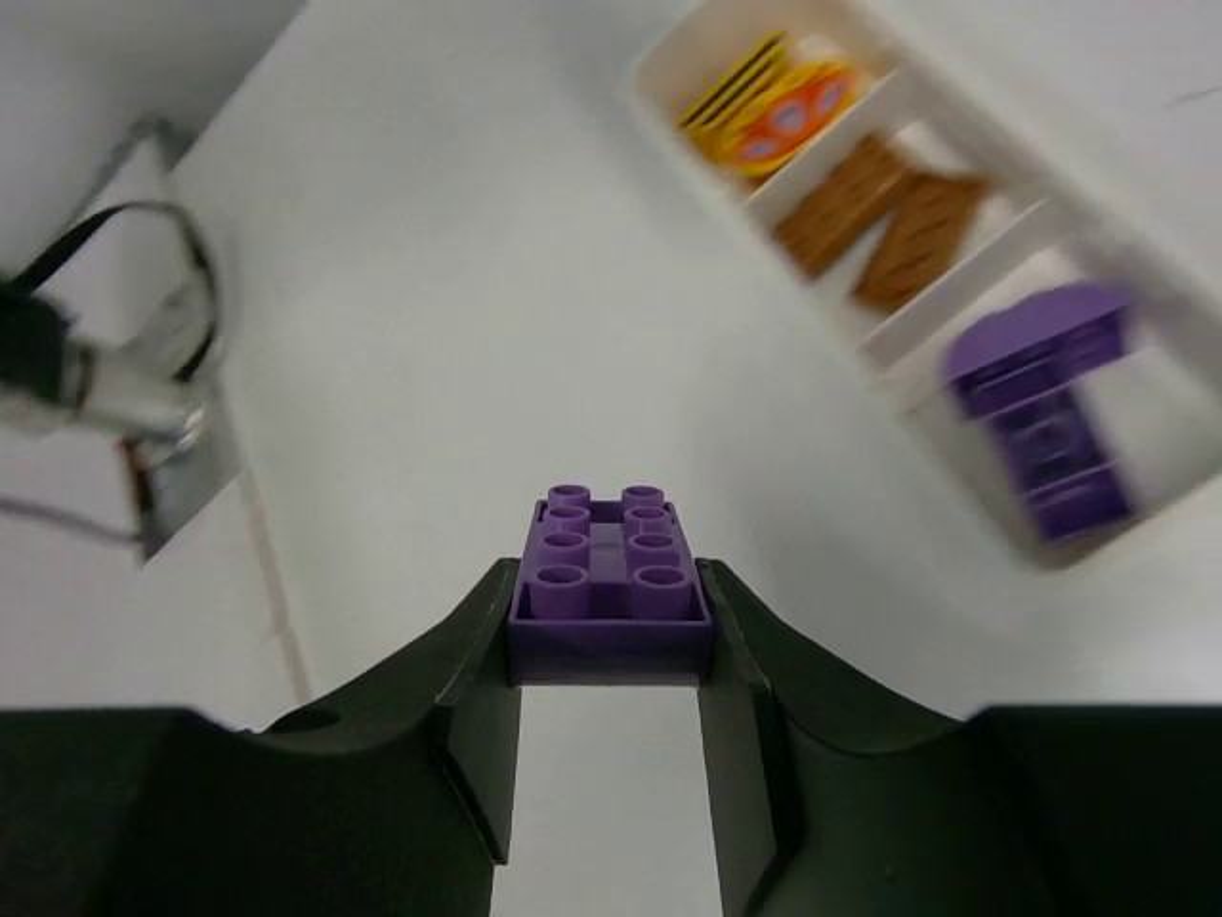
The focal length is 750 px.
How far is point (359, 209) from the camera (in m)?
0.528
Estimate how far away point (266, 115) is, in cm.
61.5
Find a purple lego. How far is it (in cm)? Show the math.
Location: (608, 610)
Edge pixels: (516, 584), (699, 584)
Span in the image = 699 − 516 = 183 px
True span ≈ 3.0 cm
Distance = focal length × true span ÷ span in the image = 750 × 3.0 ÷ 183 = 12.3 cm
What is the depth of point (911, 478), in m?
0.310
